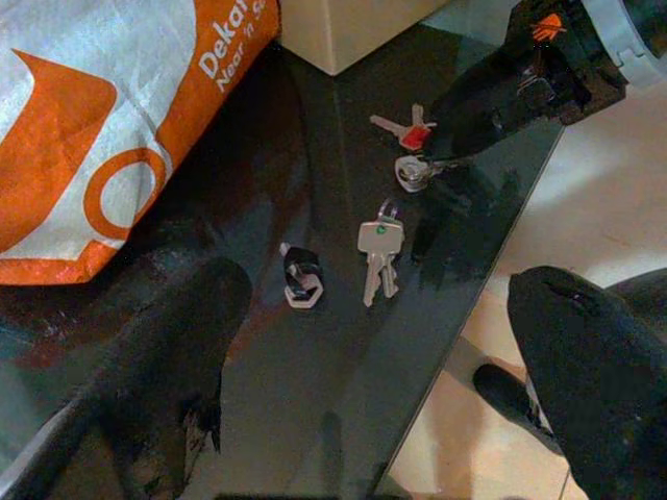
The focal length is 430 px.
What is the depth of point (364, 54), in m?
0.36
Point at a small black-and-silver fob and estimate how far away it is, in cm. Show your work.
Pixel: (300, 284)
Endpoints: (299, 247), (306, 308)
Size in the image = sqrt((306 - 299)^2 + (308 - 247)^2) = 61 px
Actual size: about 3.9 cm
Distance from the camera = focal length * actual size / size in the image = 430 * 3.9 / 61 = 27.5 cm
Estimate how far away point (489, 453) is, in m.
0.78
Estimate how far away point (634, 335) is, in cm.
6.7
